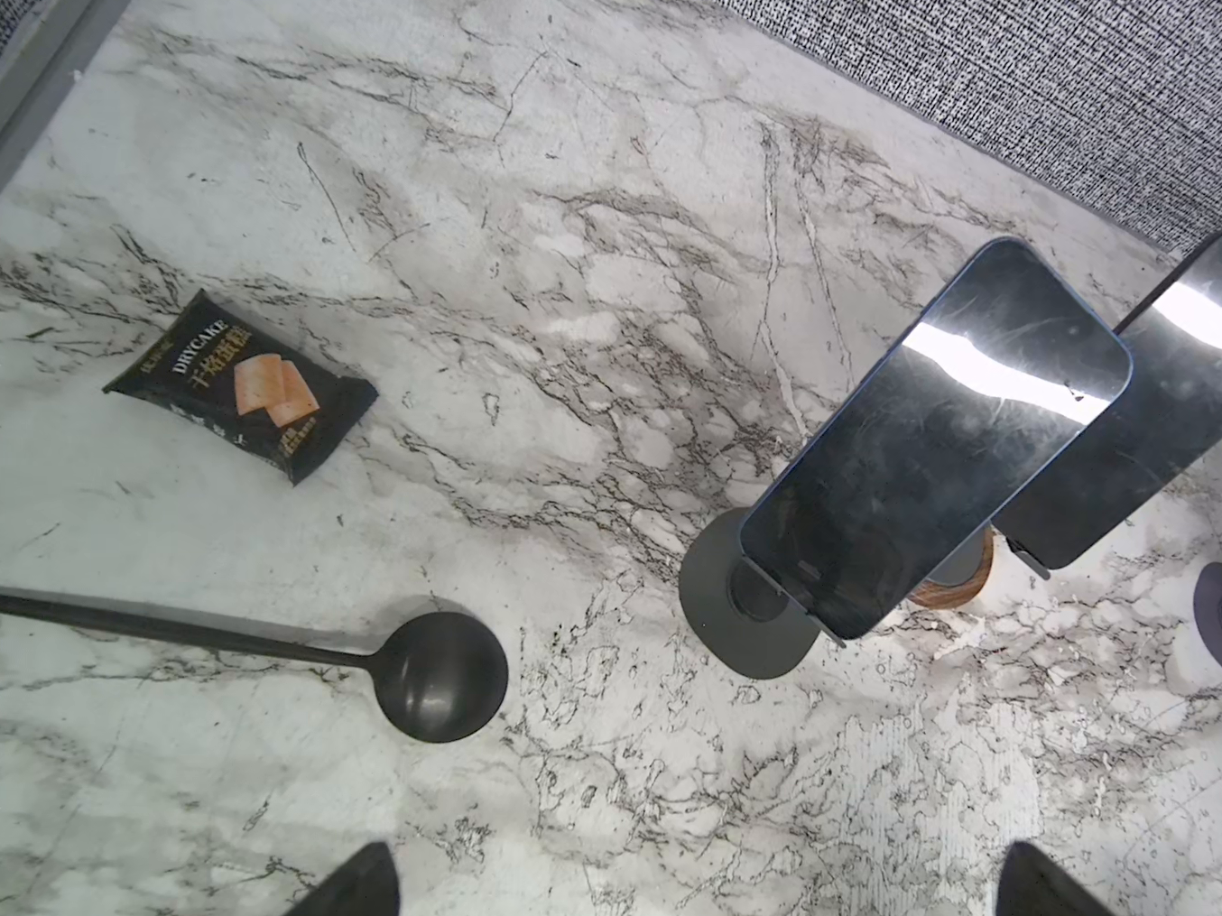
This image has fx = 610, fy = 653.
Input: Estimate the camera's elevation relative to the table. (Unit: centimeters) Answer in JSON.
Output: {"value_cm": 28.0}
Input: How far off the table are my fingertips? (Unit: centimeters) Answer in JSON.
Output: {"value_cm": 18.0}
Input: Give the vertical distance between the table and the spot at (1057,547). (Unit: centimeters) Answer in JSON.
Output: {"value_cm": 7.4}
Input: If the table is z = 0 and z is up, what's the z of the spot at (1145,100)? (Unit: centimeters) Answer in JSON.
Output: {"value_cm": 6.2}
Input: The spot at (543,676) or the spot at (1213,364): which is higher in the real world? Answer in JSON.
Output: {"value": "spot at (1213,364)"}
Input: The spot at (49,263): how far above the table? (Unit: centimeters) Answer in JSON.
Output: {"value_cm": 0.0}
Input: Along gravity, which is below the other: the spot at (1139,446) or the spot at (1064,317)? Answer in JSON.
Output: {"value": "spot at (1139,446)"}
